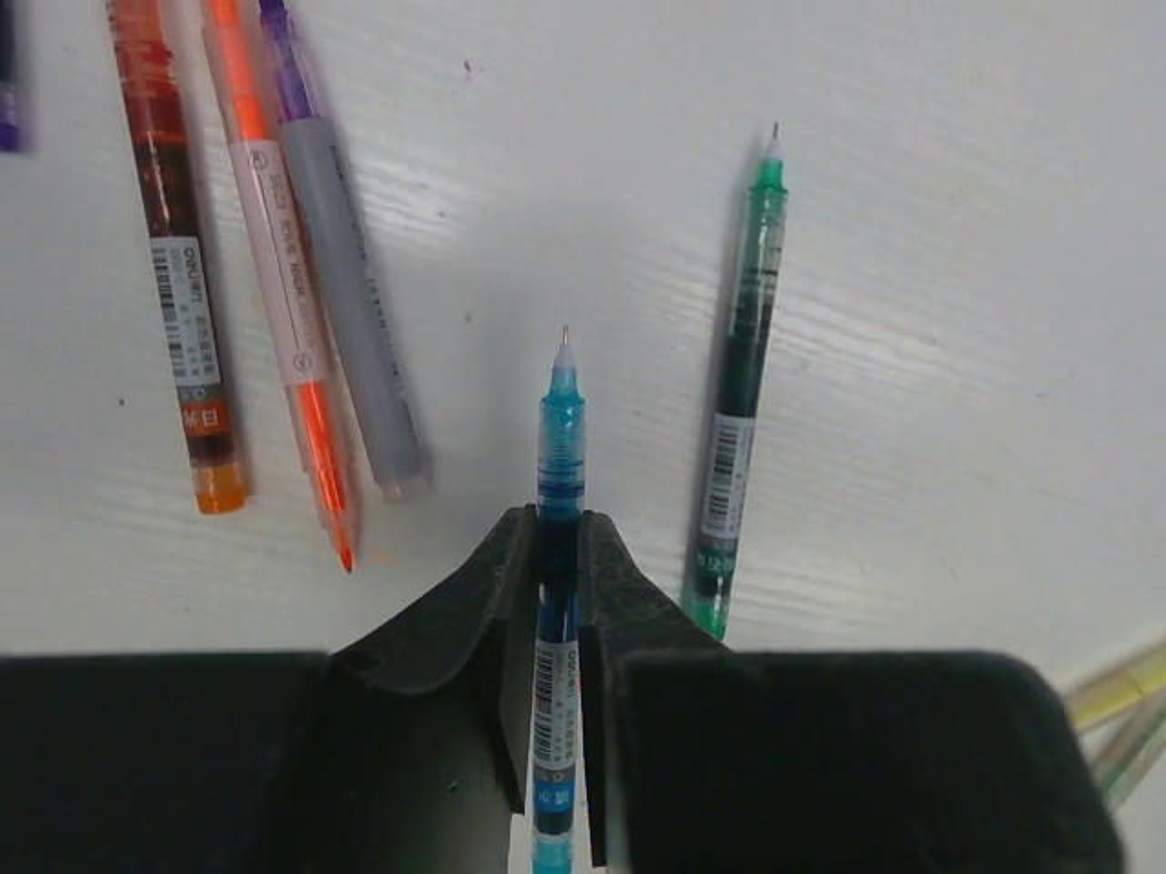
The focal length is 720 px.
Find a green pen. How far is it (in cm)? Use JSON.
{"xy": [705, 590], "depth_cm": 17.6}
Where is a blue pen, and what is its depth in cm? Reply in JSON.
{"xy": [560, 423], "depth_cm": 13.3}
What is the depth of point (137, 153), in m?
0.137
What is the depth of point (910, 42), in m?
0.158
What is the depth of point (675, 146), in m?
0.156
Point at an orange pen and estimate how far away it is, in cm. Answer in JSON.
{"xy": [257, 159], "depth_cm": 14.1}
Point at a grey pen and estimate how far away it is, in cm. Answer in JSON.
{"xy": [354, 304], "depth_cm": 15.0}
